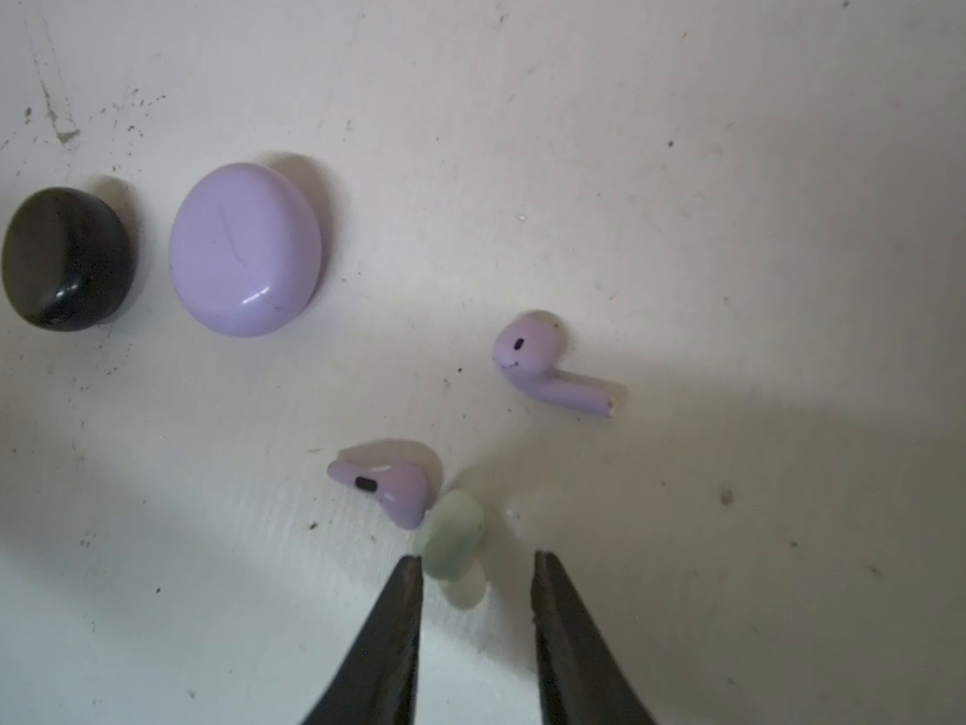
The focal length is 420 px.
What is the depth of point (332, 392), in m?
0.13
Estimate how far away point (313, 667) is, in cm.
12.7
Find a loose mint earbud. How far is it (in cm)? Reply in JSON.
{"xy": [452, 534], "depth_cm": 10.8}
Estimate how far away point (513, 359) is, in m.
0.10
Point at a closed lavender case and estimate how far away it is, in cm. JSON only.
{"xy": [244, 249], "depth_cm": 11.7}
